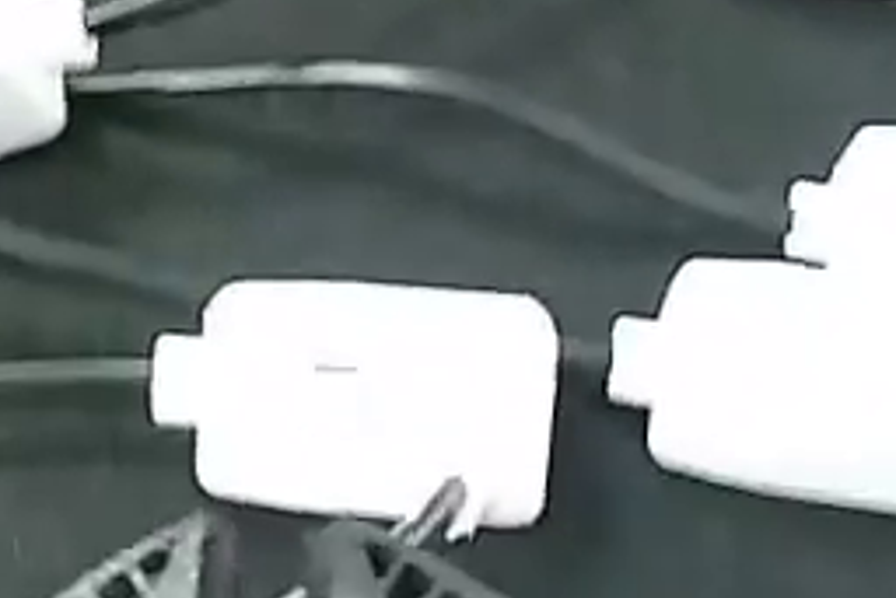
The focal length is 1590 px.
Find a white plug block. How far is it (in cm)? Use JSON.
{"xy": [330, 396], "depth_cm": 21.5}
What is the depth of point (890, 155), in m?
0.250
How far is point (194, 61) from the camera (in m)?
0.271
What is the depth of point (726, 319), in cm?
23.1
